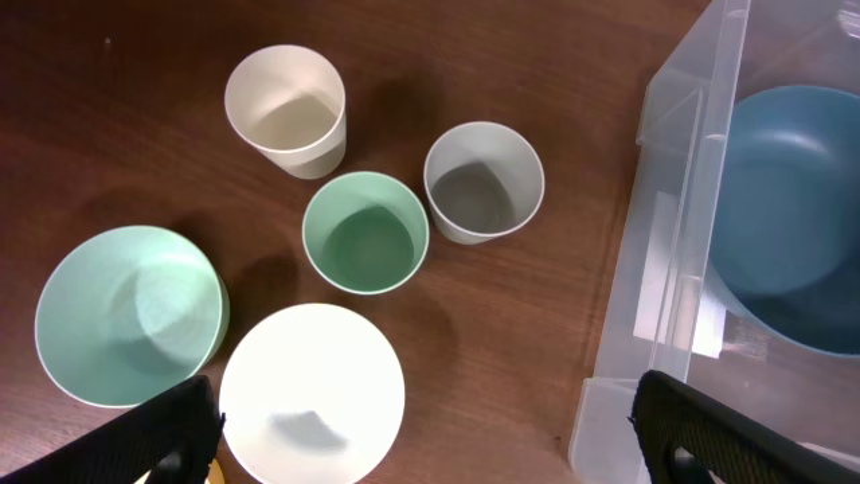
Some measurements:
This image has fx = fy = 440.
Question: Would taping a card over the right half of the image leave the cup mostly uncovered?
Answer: Yes.

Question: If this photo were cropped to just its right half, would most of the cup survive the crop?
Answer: No.

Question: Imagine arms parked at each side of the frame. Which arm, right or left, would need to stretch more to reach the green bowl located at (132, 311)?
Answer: Right.

